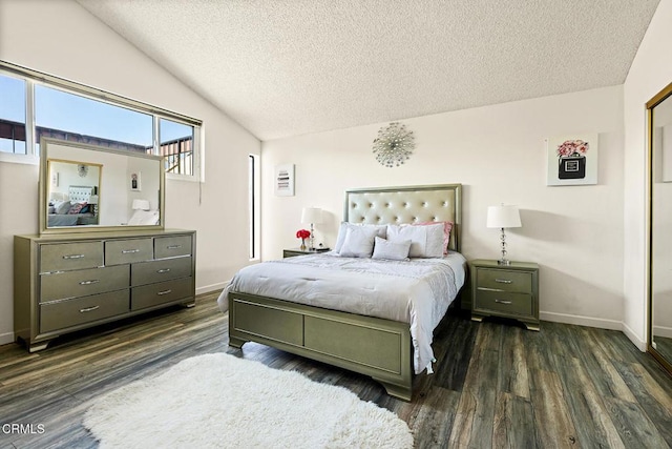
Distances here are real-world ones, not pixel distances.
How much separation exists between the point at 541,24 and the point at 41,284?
4792mm

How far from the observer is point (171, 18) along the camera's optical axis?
10.1 feet

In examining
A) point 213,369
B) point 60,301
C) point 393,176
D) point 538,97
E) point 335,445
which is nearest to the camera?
point 335,445

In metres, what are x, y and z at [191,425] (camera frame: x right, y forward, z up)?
(-0.78, 1.60, -1.08)

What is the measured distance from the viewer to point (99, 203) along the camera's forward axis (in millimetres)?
3197

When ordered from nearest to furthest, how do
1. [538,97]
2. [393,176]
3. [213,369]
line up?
[213,369] < [538,97] < [393,176]

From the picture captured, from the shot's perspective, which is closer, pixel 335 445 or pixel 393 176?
pixel 335 445

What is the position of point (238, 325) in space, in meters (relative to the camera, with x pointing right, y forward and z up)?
(-0.84, 2.59, -0.88)

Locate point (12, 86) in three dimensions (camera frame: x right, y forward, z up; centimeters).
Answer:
(-298, 274, 127)

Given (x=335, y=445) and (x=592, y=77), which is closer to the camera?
(x=335, y=445)

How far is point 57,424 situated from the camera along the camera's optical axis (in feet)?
5.36

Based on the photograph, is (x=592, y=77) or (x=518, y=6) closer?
(x=518, y=6)

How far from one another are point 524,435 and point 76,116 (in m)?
4.67

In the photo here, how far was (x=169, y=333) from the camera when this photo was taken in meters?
2.91

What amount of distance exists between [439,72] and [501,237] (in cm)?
200

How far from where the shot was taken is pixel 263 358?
2443 mm

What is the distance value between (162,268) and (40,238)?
109cm

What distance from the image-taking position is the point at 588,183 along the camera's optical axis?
3119 millimetres

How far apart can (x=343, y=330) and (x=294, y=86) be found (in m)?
3.12

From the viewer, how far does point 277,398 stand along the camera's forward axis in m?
1.85

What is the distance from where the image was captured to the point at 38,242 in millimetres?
2480

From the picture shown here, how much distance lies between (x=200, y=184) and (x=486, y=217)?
3.91 m

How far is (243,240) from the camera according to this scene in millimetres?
5055
